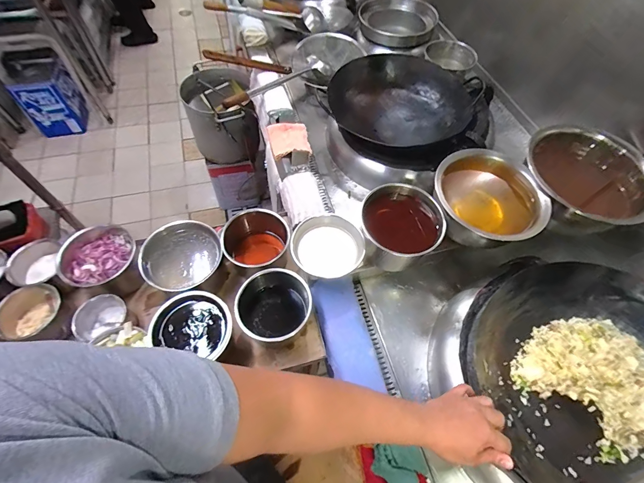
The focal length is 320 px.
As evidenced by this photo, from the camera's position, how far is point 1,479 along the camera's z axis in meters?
0.140

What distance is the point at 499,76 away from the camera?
1.249m

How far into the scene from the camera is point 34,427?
155mm

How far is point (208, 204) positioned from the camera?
1838mm

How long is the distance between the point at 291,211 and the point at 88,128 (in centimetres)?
209.5

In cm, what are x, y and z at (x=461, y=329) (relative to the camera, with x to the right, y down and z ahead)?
(30.6, 19.3, 70.0)

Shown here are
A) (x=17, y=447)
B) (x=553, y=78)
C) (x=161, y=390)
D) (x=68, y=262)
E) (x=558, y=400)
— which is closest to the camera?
(x=17, y=447)

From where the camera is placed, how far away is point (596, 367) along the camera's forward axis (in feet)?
1.988

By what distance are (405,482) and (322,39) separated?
53.77 inches

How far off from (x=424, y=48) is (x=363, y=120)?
0.466 meters

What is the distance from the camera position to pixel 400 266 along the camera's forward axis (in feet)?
2.672

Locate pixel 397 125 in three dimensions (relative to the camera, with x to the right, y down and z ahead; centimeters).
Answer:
(25.0, -38.3, 105.7)

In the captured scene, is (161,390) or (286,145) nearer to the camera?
(161,390)

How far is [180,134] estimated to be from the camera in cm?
207.7

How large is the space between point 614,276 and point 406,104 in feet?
2.423

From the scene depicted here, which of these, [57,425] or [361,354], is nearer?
[57,425]

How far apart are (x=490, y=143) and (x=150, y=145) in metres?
2.017

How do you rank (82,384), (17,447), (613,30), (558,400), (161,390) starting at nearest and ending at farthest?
(17,447) → (82,384) → (161,390) → (558,400) → (613,30)

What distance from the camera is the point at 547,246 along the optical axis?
84.8 centimetres

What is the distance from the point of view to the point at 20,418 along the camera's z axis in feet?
0.507

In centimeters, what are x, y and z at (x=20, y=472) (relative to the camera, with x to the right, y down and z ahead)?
(-13.7, 10.5, 14.5)

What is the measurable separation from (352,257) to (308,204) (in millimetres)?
232
